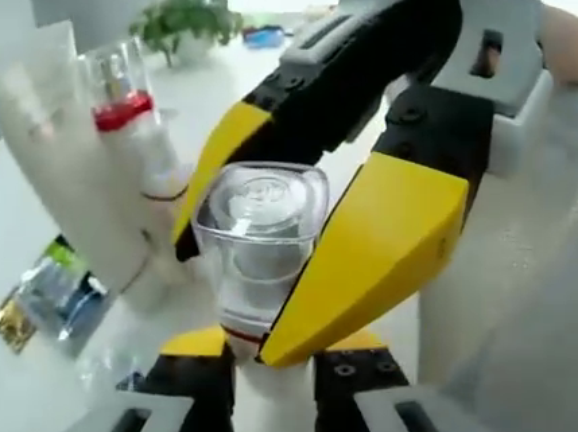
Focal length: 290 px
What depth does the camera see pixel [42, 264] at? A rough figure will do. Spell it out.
twenty centimetres
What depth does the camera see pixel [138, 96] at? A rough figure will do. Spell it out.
fourteen centimetres
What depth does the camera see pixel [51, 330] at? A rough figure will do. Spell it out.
fifteen centimetres
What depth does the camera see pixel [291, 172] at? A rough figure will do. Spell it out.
seven centimetres
